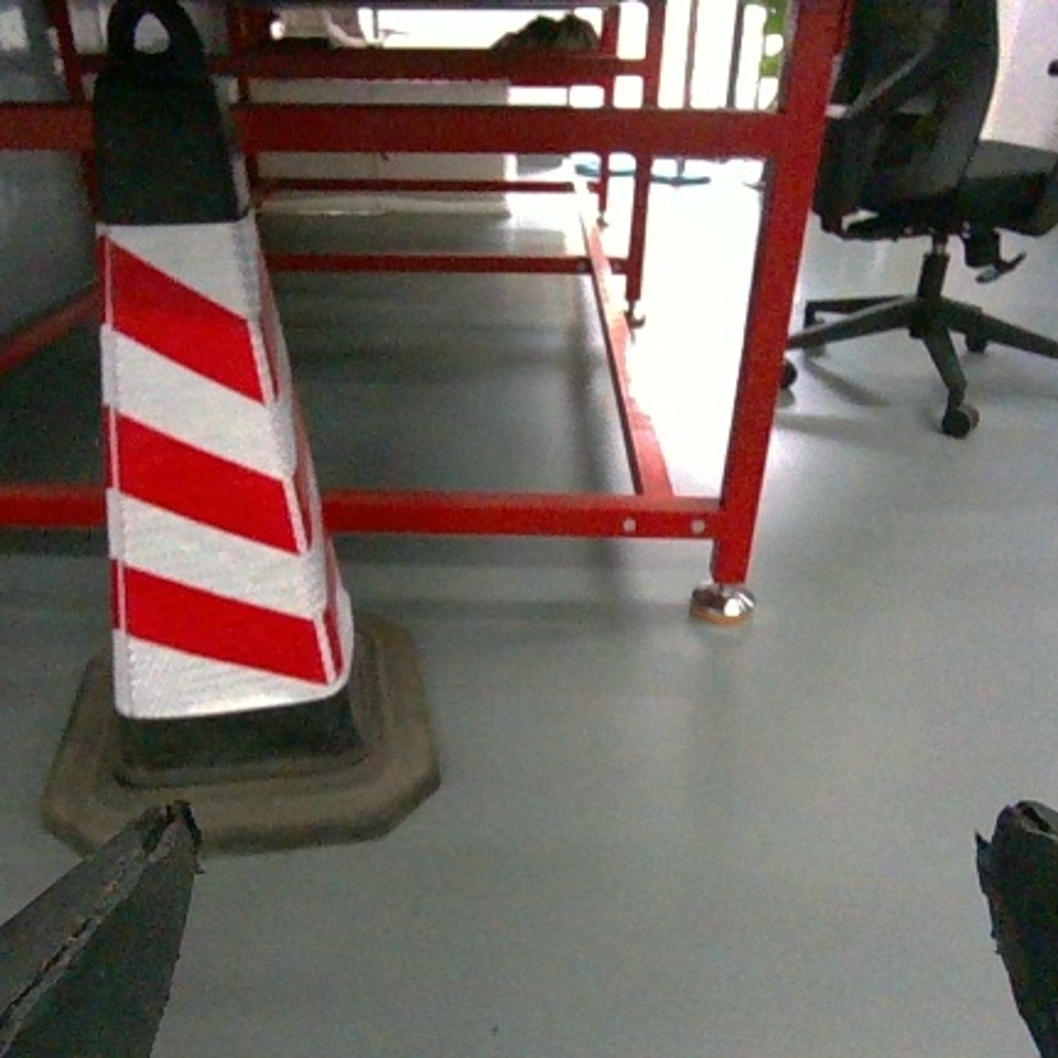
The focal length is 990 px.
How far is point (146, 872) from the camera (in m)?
0.089
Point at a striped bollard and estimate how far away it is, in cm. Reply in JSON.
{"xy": [241, 700], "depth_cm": 88.9}
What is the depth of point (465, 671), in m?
1.124
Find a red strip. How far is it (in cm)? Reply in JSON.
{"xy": [175, 614], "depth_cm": 84.8}
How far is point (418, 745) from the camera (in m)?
0.970
